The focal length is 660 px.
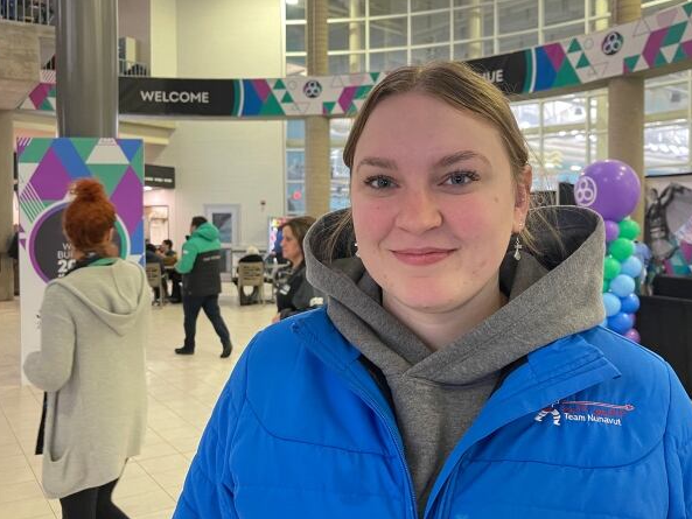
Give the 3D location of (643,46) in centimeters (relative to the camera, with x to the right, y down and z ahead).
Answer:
(417, -299, 896)

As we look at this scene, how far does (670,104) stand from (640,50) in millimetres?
6666

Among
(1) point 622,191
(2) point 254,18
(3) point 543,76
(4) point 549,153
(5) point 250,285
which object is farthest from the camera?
(2) point 254,18

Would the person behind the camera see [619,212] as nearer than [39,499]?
No

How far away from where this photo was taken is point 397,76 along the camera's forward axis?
3.36 ft

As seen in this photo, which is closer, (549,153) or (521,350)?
(521,350)

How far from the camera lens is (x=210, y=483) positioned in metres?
1.12

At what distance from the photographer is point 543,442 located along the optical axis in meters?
0.91

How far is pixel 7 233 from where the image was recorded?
14.0 m

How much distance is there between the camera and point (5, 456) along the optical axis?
15.6 ft

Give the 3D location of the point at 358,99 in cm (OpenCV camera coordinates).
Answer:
(26, -320, 1303)

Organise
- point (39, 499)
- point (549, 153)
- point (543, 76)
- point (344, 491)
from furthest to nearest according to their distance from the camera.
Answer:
point (549, 153), point (543, 76), point (39, 499), point (344, 491)

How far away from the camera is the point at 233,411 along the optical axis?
3.60ft

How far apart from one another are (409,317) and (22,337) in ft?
19.5

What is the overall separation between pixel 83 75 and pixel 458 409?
5.71 m

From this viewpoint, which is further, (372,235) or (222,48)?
(222,48)

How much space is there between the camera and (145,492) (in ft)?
13.3

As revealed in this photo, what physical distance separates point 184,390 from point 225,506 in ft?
18.8

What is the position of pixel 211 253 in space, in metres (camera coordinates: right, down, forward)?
(-1.63, -0.08, 8.06)

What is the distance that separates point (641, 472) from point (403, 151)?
0.55 metres

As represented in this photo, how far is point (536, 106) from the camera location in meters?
17.5

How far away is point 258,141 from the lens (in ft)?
67.3

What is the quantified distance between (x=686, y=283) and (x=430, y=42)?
12254 mm
